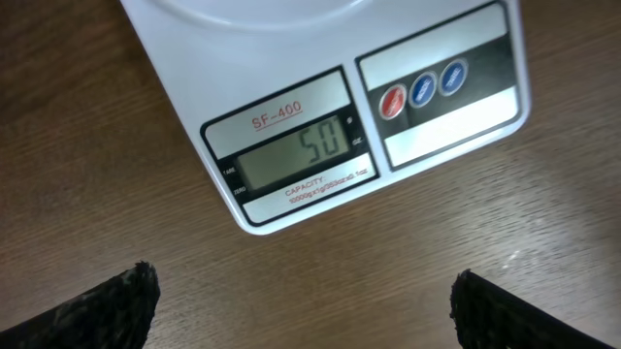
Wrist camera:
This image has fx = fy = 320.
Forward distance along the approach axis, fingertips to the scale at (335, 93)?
The scale at (335, 93) is 6.9cm ahead.
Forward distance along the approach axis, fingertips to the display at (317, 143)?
The display at (317, 143) is 6.6cm ahead.
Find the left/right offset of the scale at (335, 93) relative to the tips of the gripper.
1.1cm to the right, more or less.
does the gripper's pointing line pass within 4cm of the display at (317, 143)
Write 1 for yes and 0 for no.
1
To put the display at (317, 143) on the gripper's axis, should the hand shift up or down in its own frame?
Shift up.
